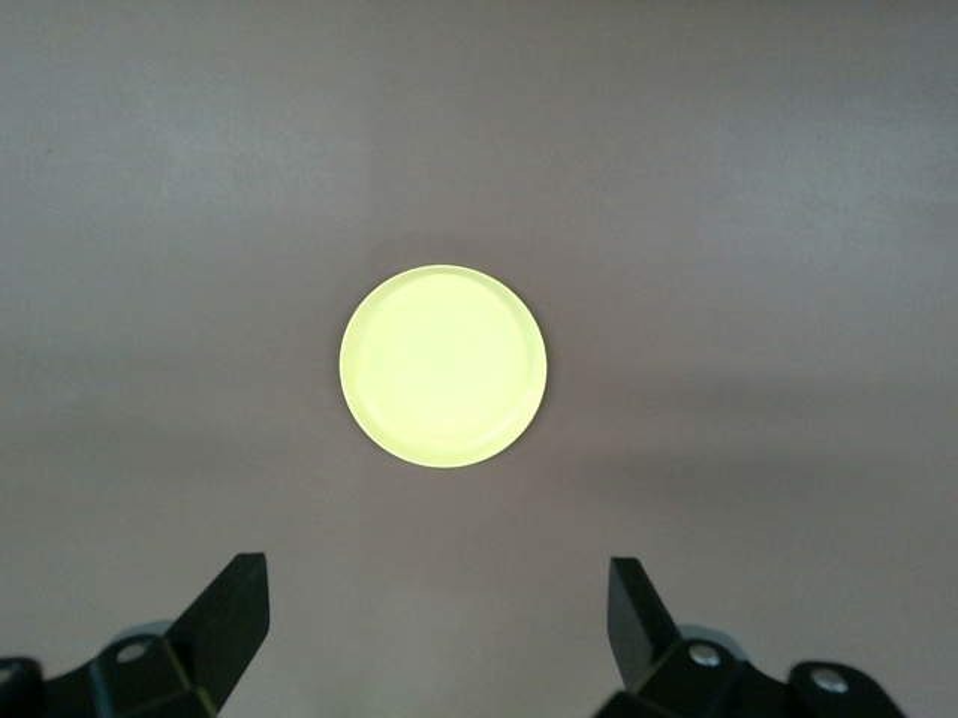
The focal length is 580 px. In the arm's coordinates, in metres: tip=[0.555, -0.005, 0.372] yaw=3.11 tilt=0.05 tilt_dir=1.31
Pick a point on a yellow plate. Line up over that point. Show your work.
Yellow plate: pixel (443, 347)
Where the gripper would land: (471, 360)
Gap right in the image ≈ -0.024 m
Gap up in the image ≈ 0.011 m
Image right, in the arm's axes = (cos(yaw), sin(yaw)) = (cos(3.11), sin(3.11)) = (-1.000, 0.032)
Image up, in the arm's axes = (-sin(yaw), cos(yaw)) = (-0.032, -1.000)
Move = gap right × image right + gap up × image up = -0.024 × (-1.000, 0.032) + 0.011 × (-0.032, -1.000) = (0.024, -0.012) m
New position = tip + move = (0.555, -0.005) + (0.024, -0.012) = (0.579, -0.017) m
Length of the move = √(0.024² + (-0.012)²) = 0.027 m
Lined up before moving (within 0.02 m)? 0.027 ≥ 0.02, so no
